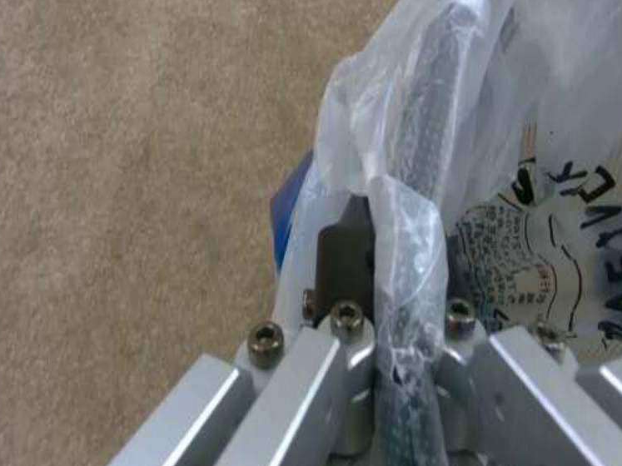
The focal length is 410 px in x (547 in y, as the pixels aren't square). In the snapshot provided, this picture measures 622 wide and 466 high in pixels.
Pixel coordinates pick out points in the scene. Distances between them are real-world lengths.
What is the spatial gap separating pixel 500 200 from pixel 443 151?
15.8 cm

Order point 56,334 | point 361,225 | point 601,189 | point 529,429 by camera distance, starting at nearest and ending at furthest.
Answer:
point 529,429, point 361,225, point 601,189, point 56,334

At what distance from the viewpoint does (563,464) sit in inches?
2.59

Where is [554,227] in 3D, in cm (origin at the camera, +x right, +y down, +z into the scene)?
(14.8, -0.2, 23.4)

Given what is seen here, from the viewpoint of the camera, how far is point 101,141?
0.374 metres

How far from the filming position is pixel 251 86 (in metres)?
0.410

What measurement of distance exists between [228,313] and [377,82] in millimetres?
268

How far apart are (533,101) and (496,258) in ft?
0.310

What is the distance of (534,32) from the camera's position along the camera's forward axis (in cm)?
16.7

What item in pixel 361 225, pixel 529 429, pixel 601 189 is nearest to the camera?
pixel 529 429

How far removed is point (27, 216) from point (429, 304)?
0.367 m

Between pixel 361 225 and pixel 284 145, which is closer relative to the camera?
pixel 361 225

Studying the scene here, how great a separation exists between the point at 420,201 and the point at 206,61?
355 mm

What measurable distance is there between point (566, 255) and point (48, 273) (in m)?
0.386

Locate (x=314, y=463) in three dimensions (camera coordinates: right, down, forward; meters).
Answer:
(0.001, 0.034, 0.080)

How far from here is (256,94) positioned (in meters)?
0.409

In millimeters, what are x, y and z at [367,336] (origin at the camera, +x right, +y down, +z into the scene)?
(14, 19, 99)

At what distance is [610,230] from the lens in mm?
213

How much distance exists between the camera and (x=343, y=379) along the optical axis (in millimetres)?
92

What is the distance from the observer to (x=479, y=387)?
9.0 cm

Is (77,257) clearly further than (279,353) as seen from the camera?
Yes

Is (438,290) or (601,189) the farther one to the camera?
(601,189)

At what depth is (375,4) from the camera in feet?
1.519
